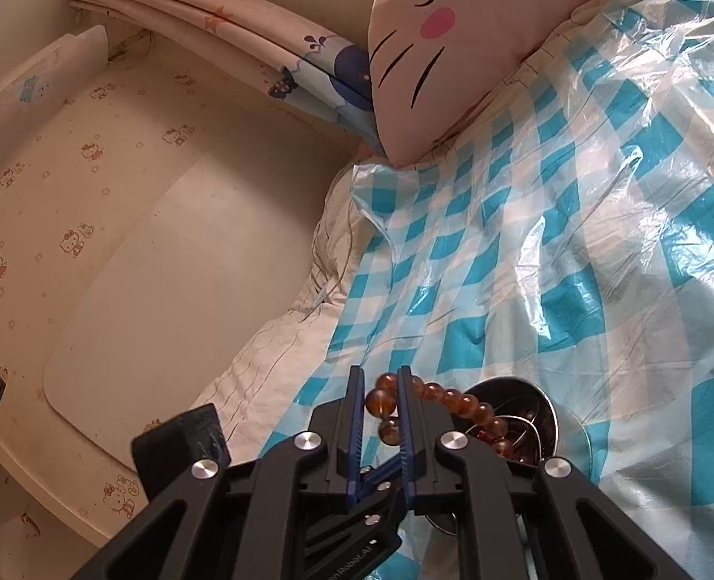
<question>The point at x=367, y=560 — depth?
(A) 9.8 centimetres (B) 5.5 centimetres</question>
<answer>A</answer>
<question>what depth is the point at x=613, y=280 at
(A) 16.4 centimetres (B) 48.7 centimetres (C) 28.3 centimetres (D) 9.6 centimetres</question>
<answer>A</answer>
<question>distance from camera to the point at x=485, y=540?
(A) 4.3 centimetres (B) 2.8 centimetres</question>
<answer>A</answer>
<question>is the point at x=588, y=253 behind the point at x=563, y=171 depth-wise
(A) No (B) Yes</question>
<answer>A</answer>
